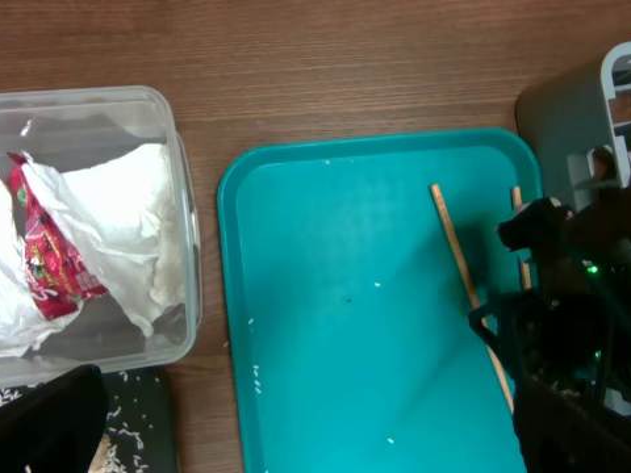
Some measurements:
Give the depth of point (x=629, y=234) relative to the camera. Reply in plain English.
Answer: Close to 194 millimetres.
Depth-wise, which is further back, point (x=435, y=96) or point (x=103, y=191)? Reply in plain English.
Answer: Point (x=435, y=96).
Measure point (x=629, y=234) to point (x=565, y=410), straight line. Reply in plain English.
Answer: Best guess: 155 millimetres.
